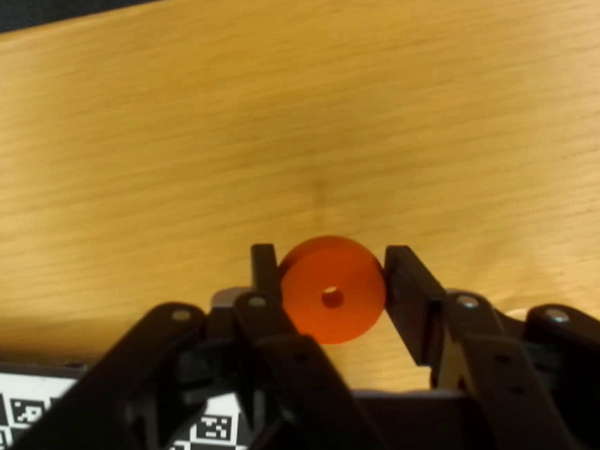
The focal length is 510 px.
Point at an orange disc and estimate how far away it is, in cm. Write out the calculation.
Location: (328, 326)
Edge pixels: (329, 235), (338, 344)
Size in the image = √((338 - 329)² + (344 - 235)²) = 109 px
True size ≈ 3.6 cm
Depth = focal length × true size / size in the image = 510 × 3.6 / 109 = 16.8 cm
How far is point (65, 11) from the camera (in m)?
1.19
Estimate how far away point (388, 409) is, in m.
0.09
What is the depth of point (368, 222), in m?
0.20
